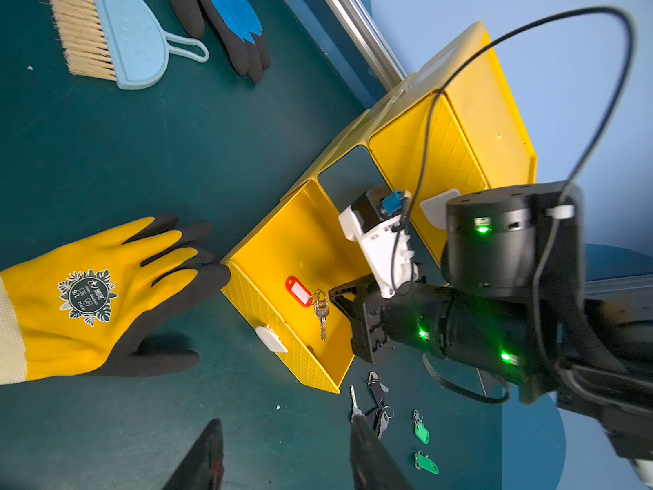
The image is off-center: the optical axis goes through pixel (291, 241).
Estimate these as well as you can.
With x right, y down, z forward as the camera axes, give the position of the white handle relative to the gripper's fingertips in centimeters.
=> (-13.1, -29.2, 22.2)
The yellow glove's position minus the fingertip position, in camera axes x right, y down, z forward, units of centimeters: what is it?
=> (-16.5, -1.3, 10.6)
